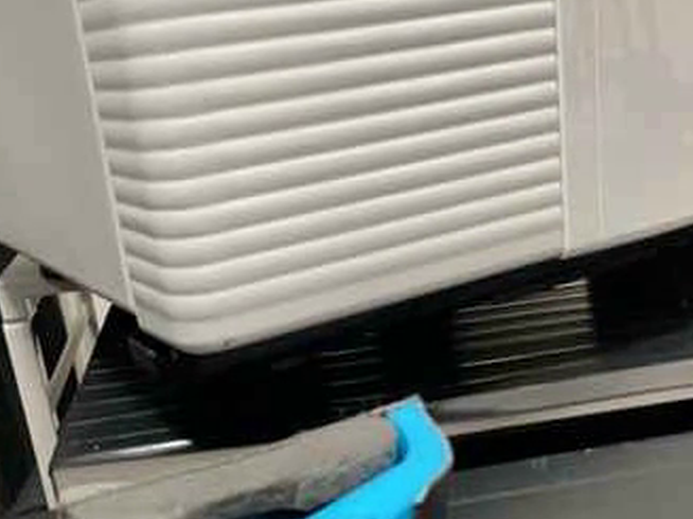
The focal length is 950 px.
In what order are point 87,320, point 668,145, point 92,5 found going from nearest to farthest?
point 92,5, point 668,145, point 87,320

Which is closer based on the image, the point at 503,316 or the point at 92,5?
the point at 92,5

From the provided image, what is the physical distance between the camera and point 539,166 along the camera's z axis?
14.06 inches

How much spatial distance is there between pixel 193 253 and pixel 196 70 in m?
0.057

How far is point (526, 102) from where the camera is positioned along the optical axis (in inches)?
13.71

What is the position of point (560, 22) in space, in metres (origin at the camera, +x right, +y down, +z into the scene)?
(0.076, -0.084, 0.349)

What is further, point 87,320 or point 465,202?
point 87,320

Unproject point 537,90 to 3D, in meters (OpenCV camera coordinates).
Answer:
(0.068, -0.060, 0.349)

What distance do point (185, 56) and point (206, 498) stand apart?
18.9cm

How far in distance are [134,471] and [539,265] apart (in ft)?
0.567

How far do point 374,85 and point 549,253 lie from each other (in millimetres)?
103

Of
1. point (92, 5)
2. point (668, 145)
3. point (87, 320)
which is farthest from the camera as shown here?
point (87, 320)

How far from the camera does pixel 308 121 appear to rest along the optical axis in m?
0.309

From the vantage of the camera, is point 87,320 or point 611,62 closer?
point 611,62

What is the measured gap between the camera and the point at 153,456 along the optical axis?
1.165ft

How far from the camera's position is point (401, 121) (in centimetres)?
32.4

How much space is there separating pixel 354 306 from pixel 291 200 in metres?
0.045

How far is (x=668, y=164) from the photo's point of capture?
38.7cm

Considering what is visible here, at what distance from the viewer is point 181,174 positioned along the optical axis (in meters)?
0.297

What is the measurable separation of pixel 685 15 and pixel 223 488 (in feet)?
1.018

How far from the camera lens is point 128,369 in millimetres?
430

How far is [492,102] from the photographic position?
0.340 meters

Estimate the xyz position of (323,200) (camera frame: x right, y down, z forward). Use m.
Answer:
(-0.008, -0.020, 0.317)
